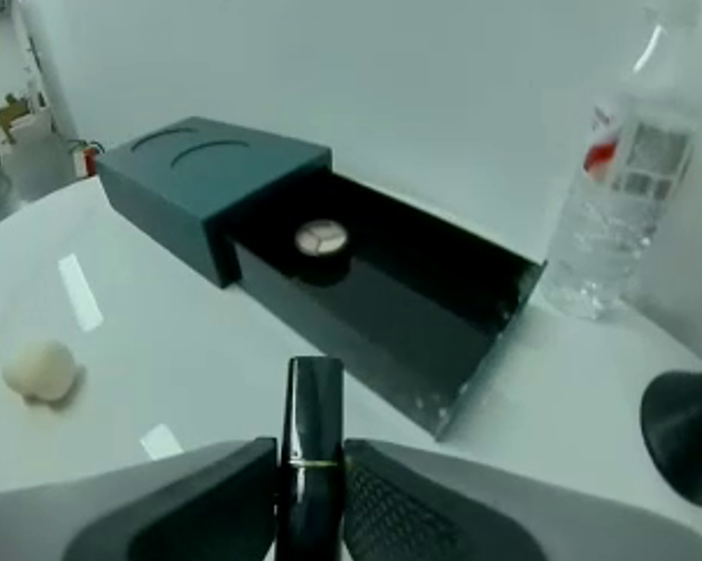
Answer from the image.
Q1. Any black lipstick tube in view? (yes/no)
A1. Yes.

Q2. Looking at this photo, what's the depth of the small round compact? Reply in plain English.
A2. Its depth is about 28.7 centimetres.

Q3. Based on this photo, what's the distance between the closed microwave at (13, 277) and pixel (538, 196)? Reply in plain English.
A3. The camera can't see the closed microwave from here.

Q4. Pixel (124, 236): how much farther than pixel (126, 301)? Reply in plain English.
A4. Pixel (124, 236) is farther by 6.9 centimetres.

